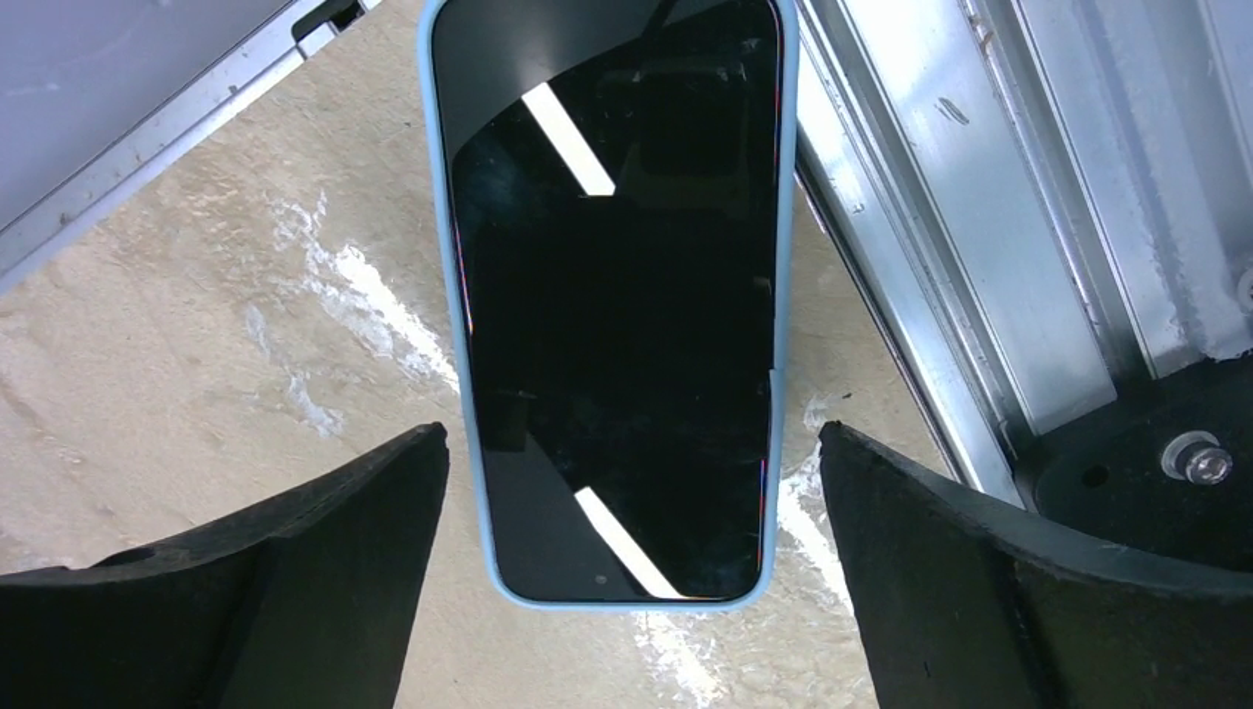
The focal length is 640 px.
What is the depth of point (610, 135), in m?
0.129
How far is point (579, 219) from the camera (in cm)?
13.6
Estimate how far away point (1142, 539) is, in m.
0.163
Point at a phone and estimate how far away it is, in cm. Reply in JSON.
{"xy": [610, 104], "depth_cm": 12.8}
